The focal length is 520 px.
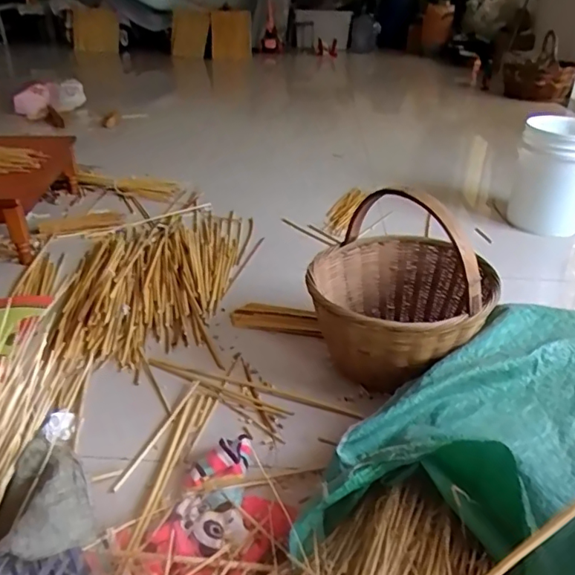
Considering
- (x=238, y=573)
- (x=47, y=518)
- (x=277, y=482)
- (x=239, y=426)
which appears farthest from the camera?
(x=239, y=426)

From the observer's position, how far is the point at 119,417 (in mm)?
1142

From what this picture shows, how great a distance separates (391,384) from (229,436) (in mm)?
372

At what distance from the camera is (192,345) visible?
134.8cm

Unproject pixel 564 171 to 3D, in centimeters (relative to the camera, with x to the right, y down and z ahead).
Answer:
(99.7, -41.6, 188.9)

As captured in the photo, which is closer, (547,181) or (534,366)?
(534,366)

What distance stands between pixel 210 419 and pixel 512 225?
1.530 metres

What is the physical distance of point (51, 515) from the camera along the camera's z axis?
0.609m

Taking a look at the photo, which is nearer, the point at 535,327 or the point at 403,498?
the point at 403,498

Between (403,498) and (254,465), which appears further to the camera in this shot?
(254,465)

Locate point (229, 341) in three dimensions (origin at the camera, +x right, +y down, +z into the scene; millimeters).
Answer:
(-153, 143, 1397)

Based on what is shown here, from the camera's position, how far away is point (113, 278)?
4.999ft

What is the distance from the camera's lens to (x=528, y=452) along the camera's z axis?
0.857 meters

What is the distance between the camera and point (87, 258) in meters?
1.692

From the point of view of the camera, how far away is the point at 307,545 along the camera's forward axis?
2.704ft

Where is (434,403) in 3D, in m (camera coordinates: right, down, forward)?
(0.280, 0.219, 0.996)

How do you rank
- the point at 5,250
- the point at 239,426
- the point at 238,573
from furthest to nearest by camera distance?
the point at 5,250 → the point at 239,426 → the point at 238,573

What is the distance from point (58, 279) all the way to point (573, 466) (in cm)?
149.7

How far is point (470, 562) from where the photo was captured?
723mm

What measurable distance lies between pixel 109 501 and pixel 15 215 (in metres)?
1.045

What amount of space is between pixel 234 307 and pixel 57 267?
63.3cm

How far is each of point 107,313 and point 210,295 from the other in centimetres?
28.6

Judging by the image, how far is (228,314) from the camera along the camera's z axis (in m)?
1.485
